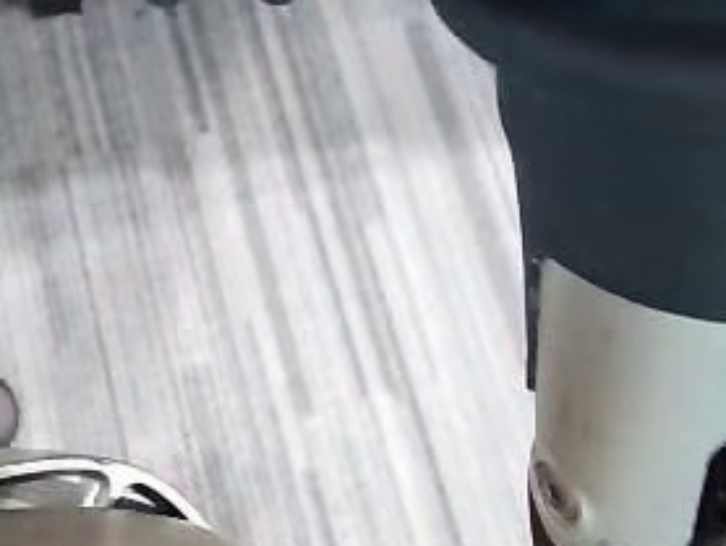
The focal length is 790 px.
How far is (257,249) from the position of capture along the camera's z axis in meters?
0.618

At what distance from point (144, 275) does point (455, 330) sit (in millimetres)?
255

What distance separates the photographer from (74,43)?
0.594 m

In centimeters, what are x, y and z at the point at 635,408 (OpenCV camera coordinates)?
(2.6, 1.3, 8.4)

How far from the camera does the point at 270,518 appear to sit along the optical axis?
22.98 inches

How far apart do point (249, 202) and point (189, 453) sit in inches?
7.69

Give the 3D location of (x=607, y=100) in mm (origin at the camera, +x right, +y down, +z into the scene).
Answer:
(19, -14, 64)

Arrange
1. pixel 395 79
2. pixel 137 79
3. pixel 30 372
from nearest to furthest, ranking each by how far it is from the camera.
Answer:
1. pixel 30 372
2. pixel 137 79
3. pixel 395 79

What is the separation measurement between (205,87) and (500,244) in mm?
283

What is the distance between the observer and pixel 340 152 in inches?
26.07

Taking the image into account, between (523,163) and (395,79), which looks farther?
(395,79)

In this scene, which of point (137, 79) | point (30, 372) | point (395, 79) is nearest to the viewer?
point (30, 372)

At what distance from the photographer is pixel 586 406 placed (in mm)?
88

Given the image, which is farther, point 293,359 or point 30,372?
point 293,359

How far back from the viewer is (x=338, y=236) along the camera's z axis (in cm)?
64.6

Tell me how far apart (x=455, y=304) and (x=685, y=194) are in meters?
0.606

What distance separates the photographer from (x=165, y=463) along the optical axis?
56.3 cm

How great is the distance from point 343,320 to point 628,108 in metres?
0.573

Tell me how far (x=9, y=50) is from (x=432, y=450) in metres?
0.452

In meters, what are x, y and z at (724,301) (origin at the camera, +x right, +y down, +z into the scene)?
(0.030, 0.002, 0.074)

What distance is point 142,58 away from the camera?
24.14 inches

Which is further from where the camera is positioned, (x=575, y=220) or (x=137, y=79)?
(x=137, y=79)

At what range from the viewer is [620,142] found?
0.067 m
